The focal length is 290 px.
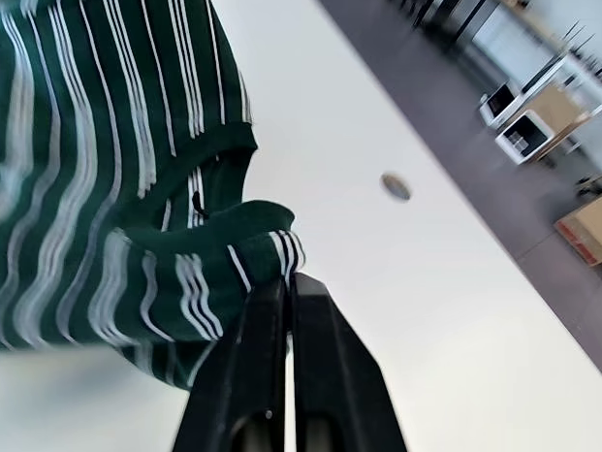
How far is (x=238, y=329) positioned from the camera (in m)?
0.066

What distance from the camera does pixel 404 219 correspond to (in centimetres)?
38.1

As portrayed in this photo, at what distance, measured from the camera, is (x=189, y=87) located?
0.175m

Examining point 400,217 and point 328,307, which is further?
point 400,217

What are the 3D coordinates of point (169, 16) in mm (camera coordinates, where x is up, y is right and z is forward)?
(109, -69, 161)

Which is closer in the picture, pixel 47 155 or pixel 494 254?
pixel 47 155

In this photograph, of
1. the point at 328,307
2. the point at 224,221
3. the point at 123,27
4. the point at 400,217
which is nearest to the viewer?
the point at 328,307

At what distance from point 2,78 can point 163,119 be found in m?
0.091

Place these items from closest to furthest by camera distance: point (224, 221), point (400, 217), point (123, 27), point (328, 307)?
1. point (328, 307)
2. point (224, 221)
3. point (123, 27)
4. point (400, 217)

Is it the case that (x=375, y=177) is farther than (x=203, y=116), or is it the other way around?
(x=375, y=177)

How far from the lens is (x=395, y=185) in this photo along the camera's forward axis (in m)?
0.413

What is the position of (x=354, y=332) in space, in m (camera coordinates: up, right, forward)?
(-0.025, 0.013, 0.068)

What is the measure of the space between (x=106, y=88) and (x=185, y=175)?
2.38 inches

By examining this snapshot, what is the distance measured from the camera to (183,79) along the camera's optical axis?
0.568 feet

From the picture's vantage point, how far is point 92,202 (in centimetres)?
18.3

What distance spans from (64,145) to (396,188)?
0.357 m

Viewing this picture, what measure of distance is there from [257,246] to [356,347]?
0.146ft

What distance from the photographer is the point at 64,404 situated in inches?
6.43

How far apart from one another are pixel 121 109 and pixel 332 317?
17.4cm

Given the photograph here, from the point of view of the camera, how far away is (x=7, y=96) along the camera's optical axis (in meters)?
0.170

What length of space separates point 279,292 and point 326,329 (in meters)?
0.019

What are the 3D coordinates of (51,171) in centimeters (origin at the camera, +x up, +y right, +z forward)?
(3.4, -15.5, 18.5)

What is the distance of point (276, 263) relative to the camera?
0.093m
